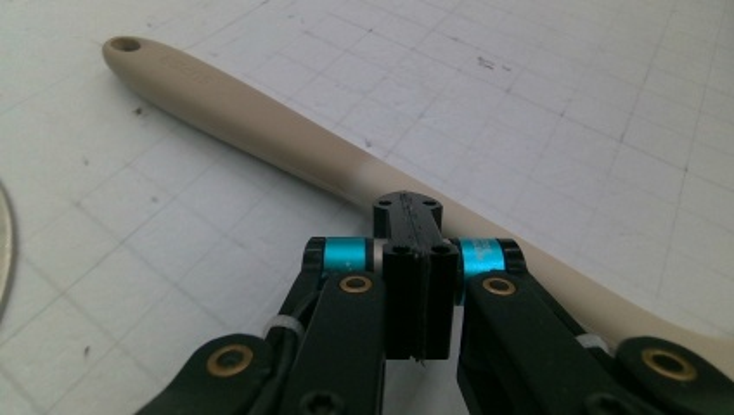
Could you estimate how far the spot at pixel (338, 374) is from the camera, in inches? 1.9 in
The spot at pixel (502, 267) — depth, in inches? 2.9 in
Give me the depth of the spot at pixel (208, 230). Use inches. 4.6 in
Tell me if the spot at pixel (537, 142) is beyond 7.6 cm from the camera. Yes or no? yes
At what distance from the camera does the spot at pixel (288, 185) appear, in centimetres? 12.8 cm
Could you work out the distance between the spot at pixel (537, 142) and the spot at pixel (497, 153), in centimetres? 1.8 cm
